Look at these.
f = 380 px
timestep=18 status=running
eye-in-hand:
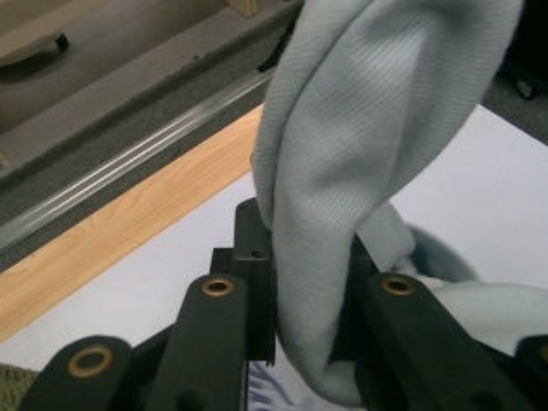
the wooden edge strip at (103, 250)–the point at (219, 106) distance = 102.2 cm
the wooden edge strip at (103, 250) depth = 45.6 cm
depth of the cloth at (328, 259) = 7.3 cm
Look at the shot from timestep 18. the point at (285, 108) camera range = 6.8 cm
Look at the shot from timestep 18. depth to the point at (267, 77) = 144.1 cm
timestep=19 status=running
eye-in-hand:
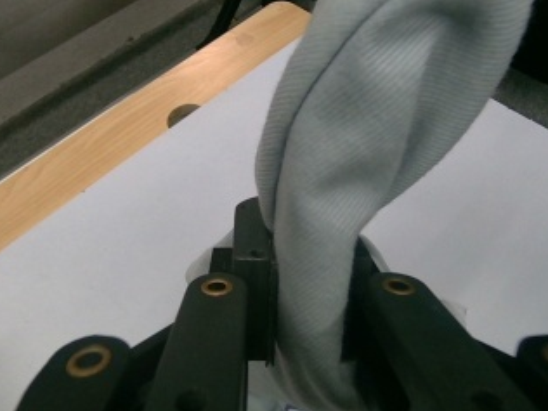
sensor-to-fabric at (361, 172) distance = 6.9 cm
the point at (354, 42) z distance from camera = 6.0 cm
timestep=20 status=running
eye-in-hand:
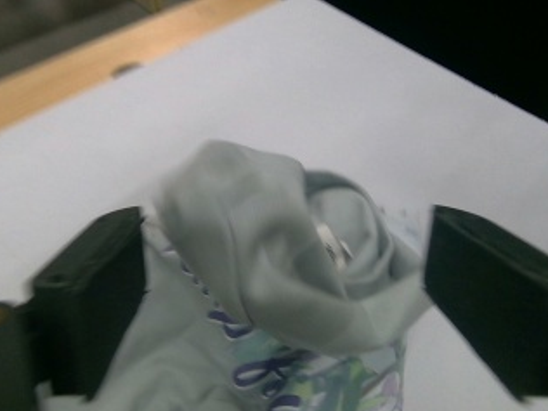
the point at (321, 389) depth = 20.8 cm
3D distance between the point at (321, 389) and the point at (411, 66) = 35.1 cm
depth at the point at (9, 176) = 28.7 cm
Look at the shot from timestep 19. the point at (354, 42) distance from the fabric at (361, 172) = 2.2 cm
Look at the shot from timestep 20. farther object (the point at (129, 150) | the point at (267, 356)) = The point at (129, 150)
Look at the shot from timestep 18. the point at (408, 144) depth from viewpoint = 7.3 cm
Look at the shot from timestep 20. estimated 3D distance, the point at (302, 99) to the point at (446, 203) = 16.2 cm
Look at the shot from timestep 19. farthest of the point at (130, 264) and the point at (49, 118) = The point at (49, 118)
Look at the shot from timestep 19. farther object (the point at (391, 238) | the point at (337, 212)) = The point at (391, 238)
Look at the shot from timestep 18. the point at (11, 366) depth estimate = 30.5 cm
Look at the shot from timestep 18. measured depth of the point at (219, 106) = 138.6 cm
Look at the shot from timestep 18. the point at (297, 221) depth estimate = 7.2 cm
